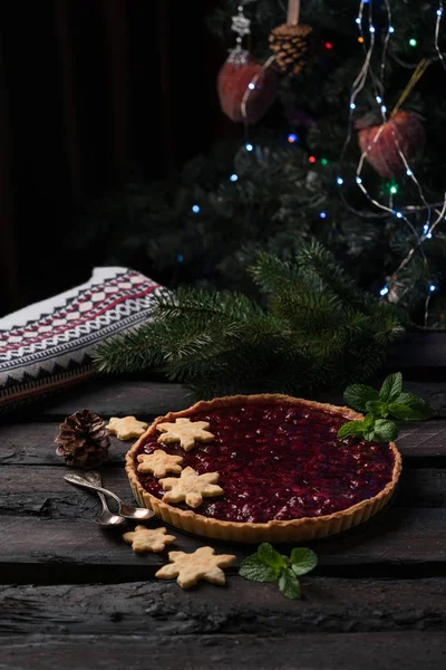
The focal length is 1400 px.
Operator: Say which is nearer to the lens: the pie crust or the mint sprig seen at [383, 410].
Robot: The pie crust.
Operator: how much further back is point [374, 44] compared to the cherry tart seen at [260, 470]
(in meters)
Robot: 0.59 meters.
Operator: Estimate the distance that separates the silver spoon seen at [123, 506] and the mint sprig seen at [383, 410]. (in meters)
Robot: 0.30 meters.
Operator: Does the snowflake cookie seen at [195, 567] appear deeper in the image than point [318, 88]?
Robot: No.
Operator: distance from camera to the silver spoon seen at [123, 506] (meters)?
Robot: 1.30 meters.
Operator: I want to know how far point [232, 538] is from the camera. (in meters)
Robot: 1.25 meters.
Operator: So how far away from us is point [176, 485] in this picture (meters)?
Robot: 1.30 meters.
